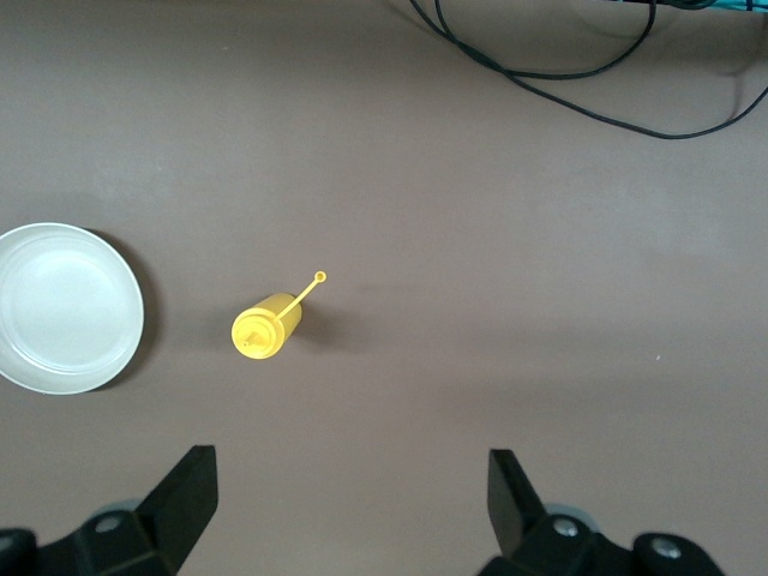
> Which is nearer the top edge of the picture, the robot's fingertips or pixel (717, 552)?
The robot's fingertips.
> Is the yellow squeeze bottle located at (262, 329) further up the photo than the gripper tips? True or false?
True.
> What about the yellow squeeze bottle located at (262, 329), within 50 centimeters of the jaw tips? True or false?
True.
